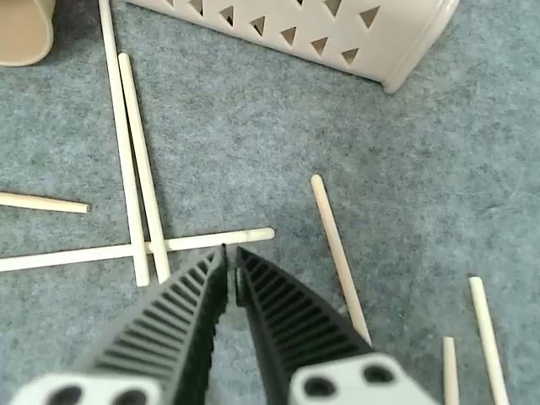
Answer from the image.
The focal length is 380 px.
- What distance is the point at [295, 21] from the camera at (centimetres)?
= 18.5
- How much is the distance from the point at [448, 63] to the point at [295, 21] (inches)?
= 3.8
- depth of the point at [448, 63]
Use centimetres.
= 21.8
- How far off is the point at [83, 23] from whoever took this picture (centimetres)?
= 21.0
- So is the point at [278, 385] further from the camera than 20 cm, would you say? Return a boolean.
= False
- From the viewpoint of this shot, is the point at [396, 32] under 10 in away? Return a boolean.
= True
